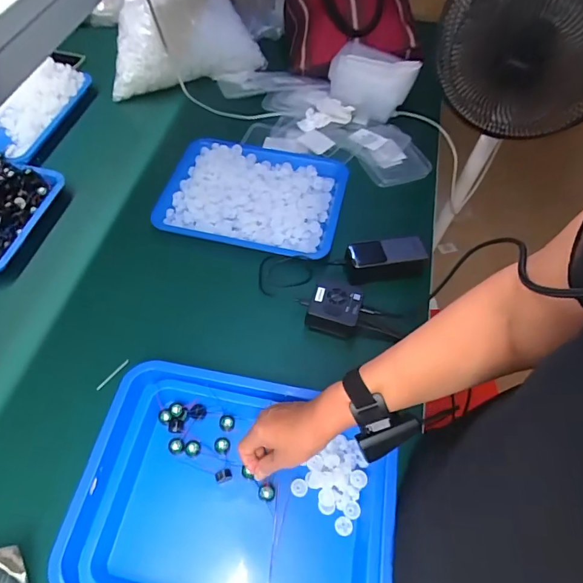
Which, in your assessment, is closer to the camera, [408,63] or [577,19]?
[577,19]

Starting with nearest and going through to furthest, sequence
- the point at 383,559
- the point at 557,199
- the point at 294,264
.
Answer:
the point at 383,559 < the point at 294,264 < the point at 557,199

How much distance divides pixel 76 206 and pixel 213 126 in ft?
1.078

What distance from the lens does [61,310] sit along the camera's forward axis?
784 millimetres

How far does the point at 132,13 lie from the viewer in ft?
2.746

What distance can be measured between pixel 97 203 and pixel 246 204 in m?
0.296

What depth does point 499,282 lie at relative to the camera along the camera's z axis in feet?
1.265

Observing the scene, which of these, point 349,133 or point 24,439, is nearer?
point 24,439

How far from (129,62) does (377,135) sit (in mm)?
535

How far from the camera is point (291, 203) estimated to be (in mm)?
781

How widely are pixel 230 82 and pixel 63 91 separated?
0.355 metres

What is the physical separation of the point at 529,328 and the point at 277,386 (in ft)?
1.049

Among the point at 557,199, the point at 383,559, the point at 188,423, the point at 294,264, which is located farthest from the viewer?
the point at 557,199

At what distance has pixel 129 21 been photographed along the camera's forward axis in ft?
2.747

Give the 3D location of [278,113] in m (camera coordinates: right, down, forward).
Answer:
(-0.032, -0.381, 0.924)

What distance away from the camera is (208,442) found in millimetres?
539

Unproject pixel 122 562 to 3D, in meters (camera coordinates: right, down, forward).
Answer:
(-0.198, 0.318, 0.456)

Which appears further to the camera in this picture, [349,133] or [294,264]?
[349,133]

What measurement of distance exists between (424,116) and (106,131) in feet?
2.212

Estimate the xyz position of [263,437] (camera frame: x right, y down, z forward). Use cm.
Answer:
(-3.2, 16.7, 46.3)

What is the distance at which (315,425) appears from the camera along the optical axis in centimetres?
44.6

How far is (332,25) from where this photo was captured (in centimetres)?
90.2

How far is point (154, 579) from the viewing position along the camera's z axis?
0.457 m
